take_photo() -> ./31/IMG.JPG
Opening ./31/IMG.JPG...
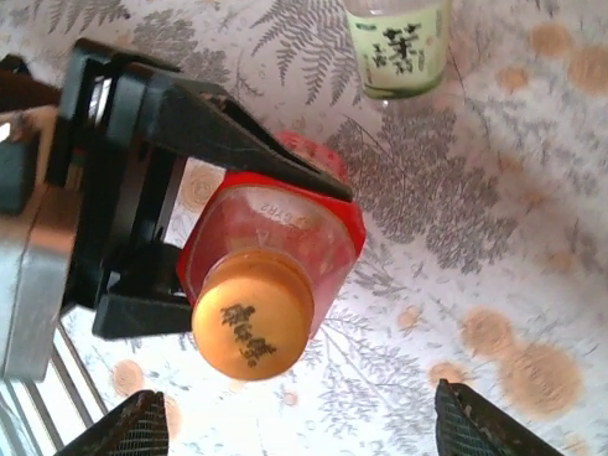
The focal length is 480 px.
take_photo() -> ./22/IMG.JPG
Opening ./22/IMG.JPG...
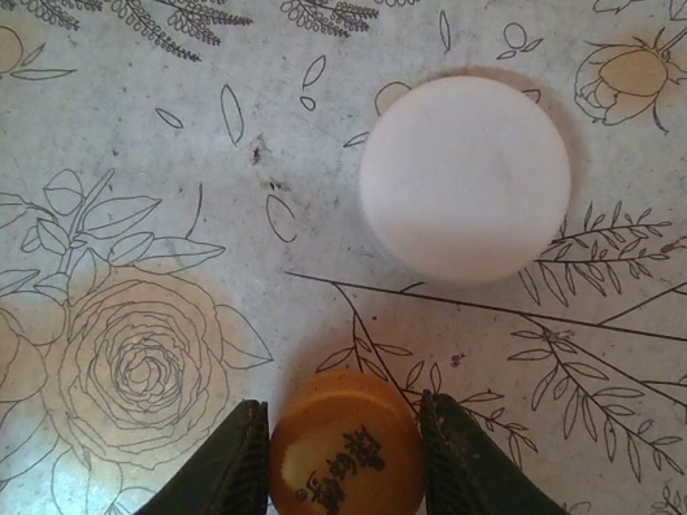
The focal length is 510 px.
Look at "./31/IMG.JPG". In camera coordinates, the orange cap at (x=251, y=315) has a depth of 114 millimeters.
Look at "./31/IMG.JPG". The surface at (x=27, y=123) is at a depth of 115 millimeters.
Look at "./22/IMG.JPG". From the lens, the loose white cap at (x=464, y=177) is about 93 millimeters away.
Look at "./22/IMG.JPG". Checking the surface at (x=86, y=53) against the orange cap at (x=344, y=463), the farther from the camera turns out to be the surface at (x=86, y=53).
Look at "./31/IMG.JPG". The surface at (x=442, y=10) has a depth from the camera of 266 millimeters.
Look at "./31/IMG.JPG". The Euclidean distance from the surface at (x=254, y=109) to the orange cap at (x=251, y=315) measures 313 millimeters.
